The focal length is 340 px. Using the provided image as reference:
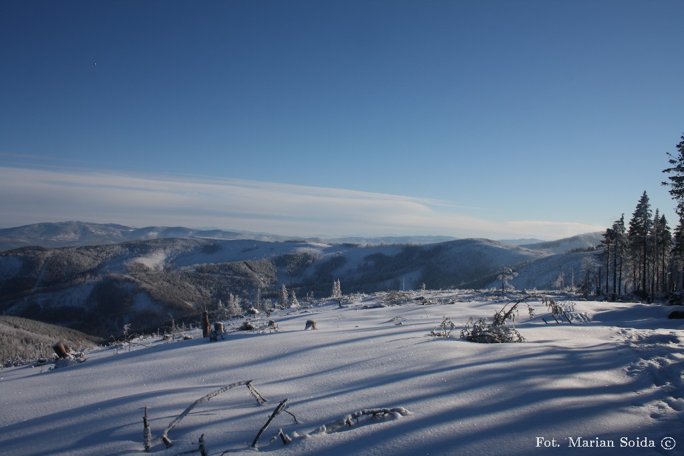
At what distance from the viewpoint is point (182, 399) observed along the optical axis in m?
3.18

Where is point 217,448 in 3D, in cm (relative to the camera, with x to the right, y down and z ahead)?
(-84, 149, 228)

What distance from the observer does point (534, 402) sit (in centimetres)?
287

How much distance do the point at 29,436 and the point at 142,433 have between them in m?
0.94

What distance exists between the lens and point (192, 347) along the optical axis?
5.86 meters

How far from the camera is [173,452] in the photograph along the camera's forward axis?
2.24 m

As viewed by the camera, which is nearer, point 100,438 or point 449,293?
point 100,438

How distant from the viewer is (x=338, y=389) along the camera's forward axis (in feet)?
11.1

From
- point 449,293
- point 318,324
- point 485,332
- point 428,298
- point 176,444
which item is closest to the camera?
point 176,444

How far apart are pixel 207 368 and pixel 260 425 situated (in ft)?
7.12

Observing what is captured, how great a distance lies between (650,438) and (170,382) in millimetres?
4548

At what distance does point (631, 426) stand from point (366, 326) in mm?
5623

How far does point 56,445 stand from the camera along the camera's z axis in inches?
95.7

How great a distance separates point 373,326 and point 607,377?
4.80 metres

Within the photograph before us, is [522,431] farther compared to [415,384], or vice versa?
[415,384]

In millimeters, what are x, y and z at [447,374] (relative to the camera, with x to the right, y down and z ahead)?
(1127, 1574, 3602)

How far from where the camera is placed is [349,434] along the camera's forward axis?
239cm

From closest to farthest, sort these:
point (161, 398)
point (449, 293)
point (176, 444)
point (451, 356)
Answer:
point (176, 444), point (161, 398), point (451, 356), point (449, 293)

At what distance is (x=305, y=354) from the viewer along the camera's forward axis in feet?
15.5

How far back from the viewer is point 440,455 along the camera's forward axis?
2053mm

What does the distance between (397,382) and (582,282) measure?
49.5 metres

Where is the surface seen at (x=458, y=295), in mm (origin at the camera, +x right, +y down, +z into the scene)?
(6588, 3813, 19000)
